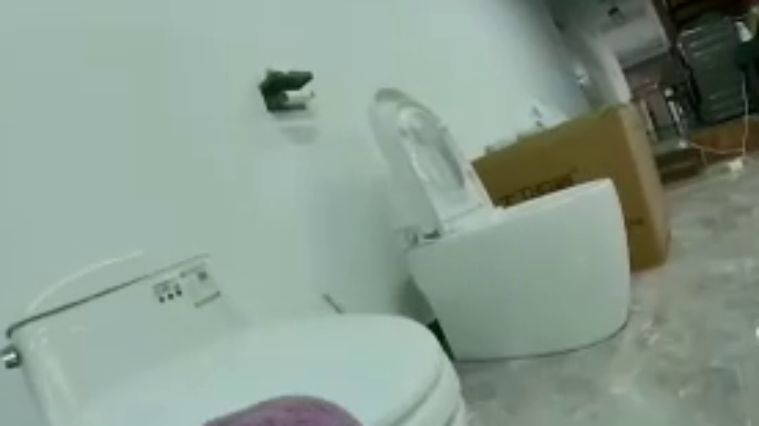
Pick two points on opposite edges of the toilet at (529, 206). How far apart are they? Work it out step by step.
Real size ≈ 62.2 cm
Opposite edges: (410, 238), (612, 185)
Apparent size = √((612 − 410)² + (238 − 185)²) = 209 px
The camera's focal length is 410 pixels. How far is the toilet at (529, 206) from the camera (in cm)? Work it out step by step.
Distance from the camera = focal length × real size ÷ apparent size = 410 × 62.2 ÷ 209 = 122.0 cm
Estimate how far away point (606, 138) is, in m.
1.459
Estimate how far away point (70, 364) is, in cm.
55.4
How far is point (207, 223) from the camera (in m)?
1.121
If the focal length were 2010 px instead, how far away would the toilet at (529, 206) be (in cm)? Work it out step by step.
Distance from the camera = focal length × real size ÷ apparent size = 2010 × 62.2 ÷ 209 = 598.2 cm
